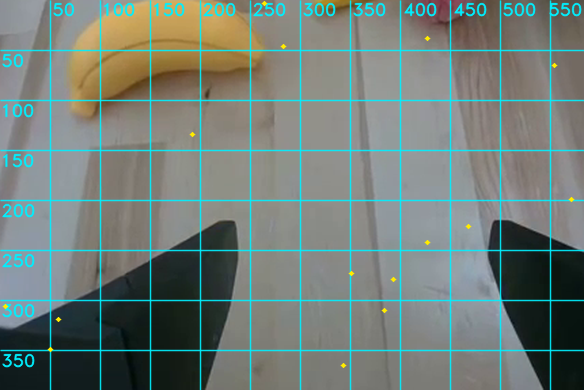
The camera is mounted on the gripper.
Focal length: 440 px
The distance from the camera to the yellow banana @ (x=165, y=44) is 0.20 m.
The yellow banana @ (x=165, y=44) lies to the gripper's left.
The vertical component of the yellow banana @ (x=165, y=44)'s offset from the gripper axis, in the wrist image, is 0.04 m up.
